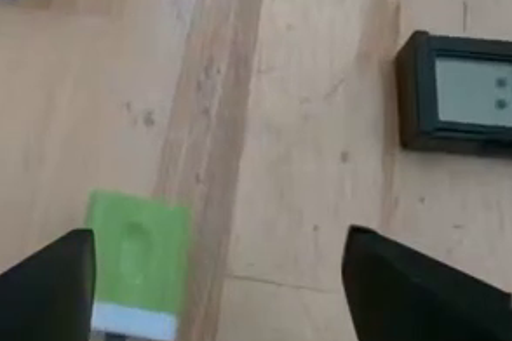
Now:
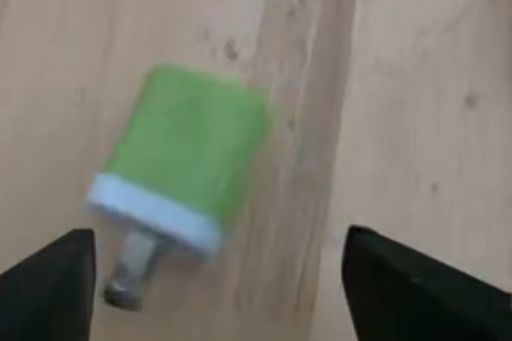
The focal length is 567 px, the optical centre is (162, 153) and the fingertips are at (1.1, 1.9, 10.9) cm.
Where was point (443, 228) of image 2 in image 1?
[322, 261]
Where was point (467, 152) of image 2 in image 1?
[342, 198]
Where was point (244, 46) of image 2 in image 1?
[160, 114]
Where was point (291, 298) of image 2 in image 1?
[199, 324]
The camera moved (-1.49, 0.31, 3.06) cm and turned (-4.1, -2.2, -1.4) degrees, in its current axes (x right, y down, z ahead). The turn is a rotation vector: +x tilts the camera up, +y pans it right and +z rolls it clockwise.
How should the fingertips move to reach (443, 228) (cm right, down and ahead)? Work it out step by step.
In image 1: (322, 261)
Lens distortion: small
Corrected for the turn = (322, 261) rotated by (4.1, 2.2, 1.4) degrees = (342, 225)
Parallax in x = 342 − 443 = -101 px
Pixels from centre = 342 − 162 = 180 px
Depth = (focal length × move right − pixels from centre × move ahead) / parallax = (567 × (-1.49) − 180 × 3.06) / (-101) = (-844.83 − 550.8) / (-101) = -1395.63 / (-101) = 13.8 cm
Right of the camera = (x − centre x) × depth / focal length = (443 − 162) × 13.8 / 567 = 6.8 cm
Down from the camera = (y − centre y) × depth / focal length = (228 − 153) × 13.8 / 567 = 1.8 cm
From the fingertips = (right, down, depth) − fingertips = (6.8, 1.8, 13.8) − (1.1, 1.9, 10.9) = (5.7, -0.1, 2.9) cm
Is that point where the fingertips would close? no
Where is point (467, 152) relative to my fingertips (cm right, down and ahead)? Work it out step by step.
In image 1: (342, 198)
Lens distortion: small
Corrected for the turn = (342, 198) rotated by (4.1, 2.2, 1.4) degrees = (365, 162)
Parallax in x = 365 − 467 = -102 px
Pixels from centre = 365 − 162 = 203 px
Depth = (focal length × move right − pixels from centre × move ahead) / parallax = (567 × (-1.49) − 203 × 3.06) / (-102) = (-844.83 − 621.18) / (-102) = -1466.01 / (-102) = 14.4 cm
Right of the camera = (x − centre x) × depth / focal length = (467 − 162) × 14.4 / 567 = 7.7 cm
Down from the camera = (y − centre y) × depth / focal length = (152 − 153) × 14.4 / 567 = 0.0 cm
From the fingertips = (right, down, depth) − fingertips = (7.7, 0.0, 14.4) − (1.1, 1.9, 10.9) = (6.6, -1.9, 3.5) cm
Is that point where the fingertips would close? no
